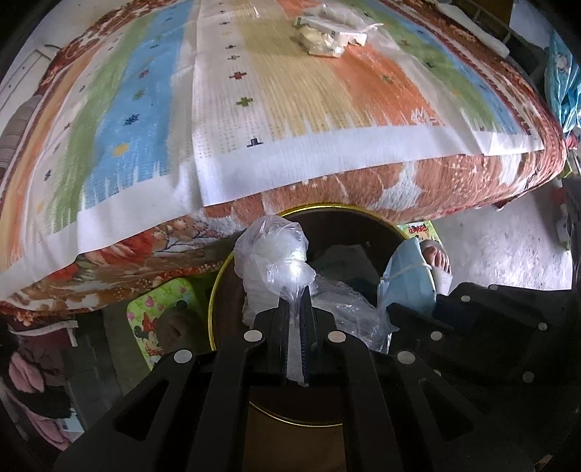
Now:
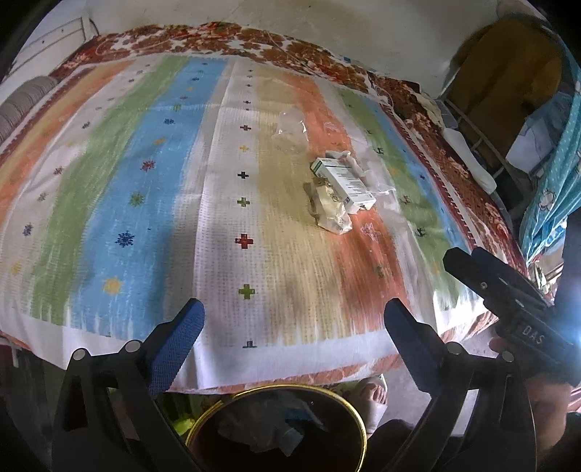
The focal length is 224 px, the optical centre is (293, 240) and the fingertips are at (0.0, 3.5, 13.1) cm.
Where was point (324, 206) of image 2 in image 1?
[310, 38]
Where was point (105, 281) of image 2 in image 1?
[114, 149]
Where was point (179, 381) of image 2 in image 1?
[184, 204]
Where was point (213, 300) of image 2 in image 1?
[212, 117]
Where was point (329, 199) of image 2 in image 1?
[313, 33]
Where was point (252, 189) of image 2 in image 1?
[240, 50]
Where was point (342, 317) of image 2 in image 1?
[355, 109]
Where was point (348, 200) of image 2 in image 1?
[334, 32]
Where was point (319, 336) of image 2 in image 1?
[332, 125]
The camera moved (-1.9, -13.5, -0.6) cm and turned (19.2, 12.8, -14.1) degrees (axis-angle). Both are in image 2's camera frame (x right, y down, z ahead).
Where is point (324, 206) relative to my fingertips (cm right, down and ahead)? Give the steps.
Match in image 1: (310, 38)
Lens distortion: too large to triangulate
Depth by eye ≈ 29.3 cm
Right of the camera = (x - centre x) × depth / focal length = (324 - 293) × 29.3 / 224 = 4.1 cm
Down from the camera = (y - centre y) × depth / focal length = (206 - 240) × 29.3 / 224 = -4.4 cm
From the fingertips = (right, down, depth) - fingertips = (4.1, -4.4, 29.3) - (0.0, 3.5, 13.1) = (4.1, -7.9, 16.2) cm
Between the fingers? no
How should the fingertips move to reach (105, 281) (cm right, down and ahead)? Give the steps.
Match in image 1: (114, 149)
Lens distortion: too large to triangulate
Depth by eye ≈ 16.7 cm
Right of the camera ≈ -19.5 cm
Down from the camera ≈ 4.2 cm
From the fingertips = (right, down, depth) - fingertips = (-19.5, 4.2, 16.7) - (0.0, 3.5, 13.1) = (-19.5, 0.7, 3.6) cm
Between the fingers? no
